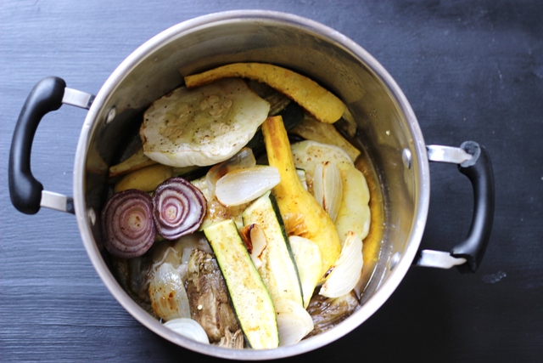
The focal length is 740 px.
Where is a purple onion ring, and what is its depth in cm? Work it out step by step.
Position in the image: (128, 224)
Edges: (125, 258), (131, 190)
Span in pixels = √((131 − 125)² + (258 − 190)²) = 68 px
Physical span ≈ 5.2 cm
Depth = focal length × physical span / span in pixels = 740 × 5.2 / 68 = 56.6 cm
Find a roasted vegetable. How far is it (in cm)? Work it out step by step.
Position in the image: (299, 195)
Edges: (265, 120), (332, 264)
Span in pixels = √((332 − 265)² + (264 − 120)²) = 159 px
Physical span ≈ 12.5 cm
Depth = focal length × physical span / span in pixels = 740 × 12.5 / 159 = 58.2 cm
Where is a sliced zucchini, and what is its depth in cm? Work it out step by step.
Position in the image: (244, 286)
Edges: (217, 223), (270, 347)
Span in pixels = √((270 − 217)² + (347 − 223)²) = 135 px
Physical span ≈ 10.1 cm
Depth = focal length × physical span / span in pixels = 740 × 10.1 / 135 = 55.4 cm
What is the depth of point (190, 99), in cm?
59.3
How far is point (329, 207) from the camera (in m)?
0.597
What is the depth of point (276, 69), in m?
0.596
